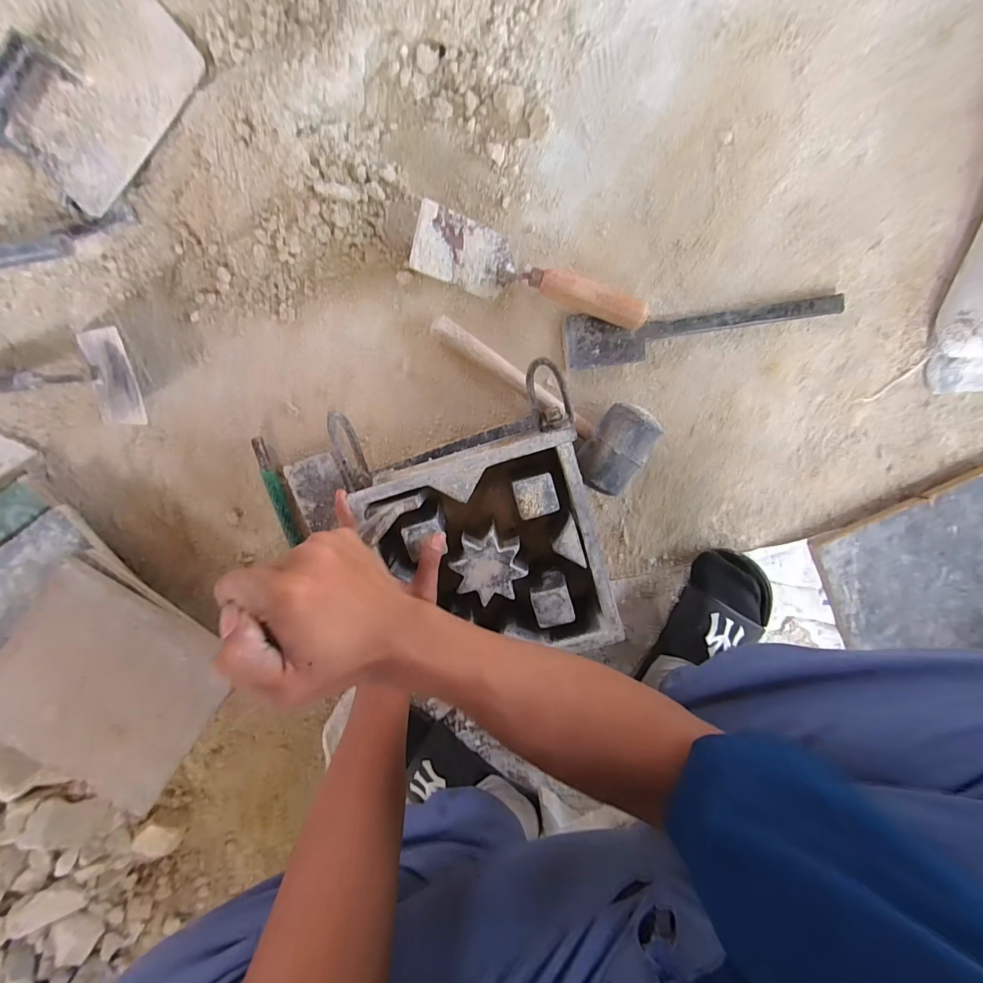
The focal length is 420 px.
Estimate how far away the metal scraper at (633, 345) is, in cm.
49.3
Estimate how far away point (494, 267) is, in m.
0.442
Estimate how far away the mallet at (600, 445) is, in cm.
48.1
